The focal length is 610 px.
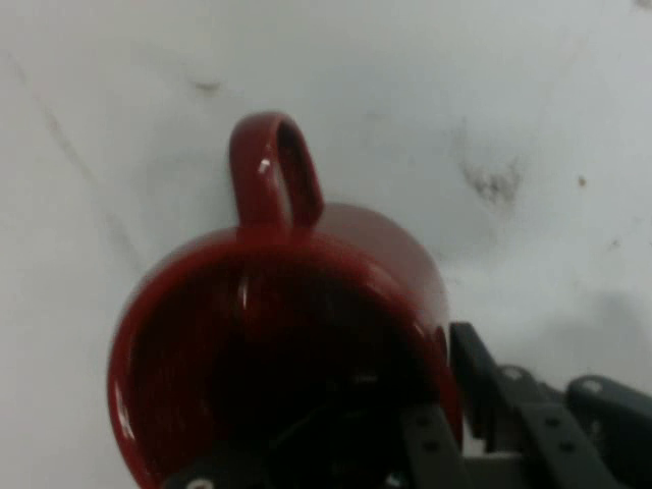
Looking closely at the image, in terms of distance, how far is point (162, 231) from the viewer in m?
0.262

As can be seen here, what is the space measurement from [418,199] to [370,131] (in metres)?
0.031

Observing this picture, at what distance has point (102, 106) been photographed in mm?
255

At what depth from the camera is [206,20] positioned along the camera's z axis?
0.238 metres

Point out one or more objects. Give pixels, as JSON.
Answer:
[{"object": "red mug", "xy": [275, 357]}]

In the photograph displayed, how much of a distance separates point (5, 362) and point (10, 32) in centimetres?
15.1

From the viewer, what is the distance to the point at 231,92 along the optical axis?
24.2 centimetres

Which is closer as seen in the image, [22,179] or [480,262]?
[480,262]

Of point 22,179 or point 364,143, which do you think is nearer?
point 364,143

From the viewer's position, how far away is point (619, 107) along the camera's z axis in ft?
0.701

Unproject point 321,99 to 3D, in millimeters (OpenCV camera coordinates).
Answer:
(-2, -55, 235)

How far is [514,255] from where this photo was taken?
0.232m

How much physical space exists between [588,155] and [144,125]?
0.561ft

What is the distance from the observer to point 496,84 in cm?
22.0

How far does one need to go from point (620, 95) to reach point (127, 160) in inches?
7.47

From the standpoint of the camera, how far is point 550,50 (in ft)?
0.703

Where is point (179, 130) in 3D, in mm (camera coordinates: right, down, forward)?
(-59, -46, 250)
